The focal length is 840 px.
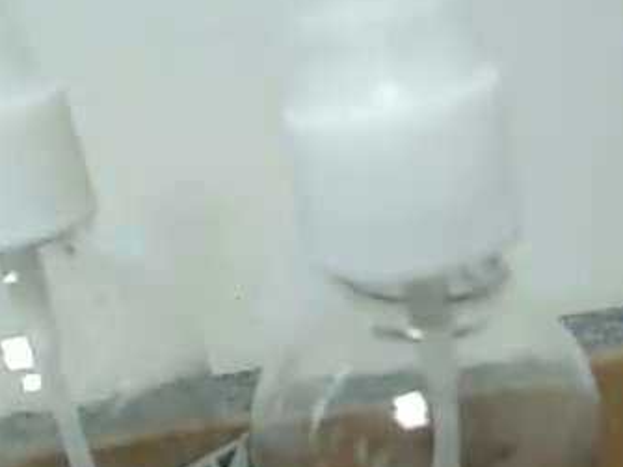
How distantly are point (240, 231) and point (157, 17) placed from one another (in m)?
0.097

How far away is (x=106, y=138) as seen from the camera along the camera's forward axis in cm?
35.6

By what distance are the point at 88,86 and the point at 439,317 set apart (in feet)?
0.891

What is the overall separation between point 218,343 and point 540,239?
166 millimetres

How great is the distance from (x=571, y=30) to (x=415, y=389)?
0.303 meters

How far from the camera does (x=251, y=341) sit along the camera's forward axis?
407 millimetres

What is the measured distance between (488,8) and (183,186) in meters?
0.149

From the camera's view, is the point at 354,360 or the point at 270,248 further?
the point at 270,248

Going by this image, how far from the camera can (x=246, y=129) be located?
364mm

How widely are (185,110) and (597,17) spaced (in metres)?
0.181

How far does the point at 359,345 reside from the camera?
0.107 metres

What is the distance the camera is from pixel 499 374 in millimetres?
106

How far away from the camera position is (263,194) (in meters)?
0.378

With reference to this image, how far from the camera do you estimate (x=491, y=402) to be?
105mm

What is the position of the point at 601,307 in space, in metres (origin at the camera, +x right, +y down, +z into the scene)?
(0.152, 0.039, 0.433)

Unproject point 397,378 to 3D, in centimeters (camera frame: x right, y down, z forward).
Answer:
(1.1, 1.8, 10.5)

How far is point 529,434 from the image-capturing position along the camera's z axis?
106 millimetres

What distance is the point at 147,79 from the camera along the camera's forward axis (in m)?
0.349

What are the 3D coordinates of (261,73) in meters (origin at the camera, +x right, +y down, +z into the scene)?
(-0.020, -0.065, 0.356)

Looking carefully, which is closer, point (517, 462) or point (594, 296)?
point (517, 462)

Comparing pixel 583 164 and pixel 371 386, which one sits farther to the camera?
pixel 583 164
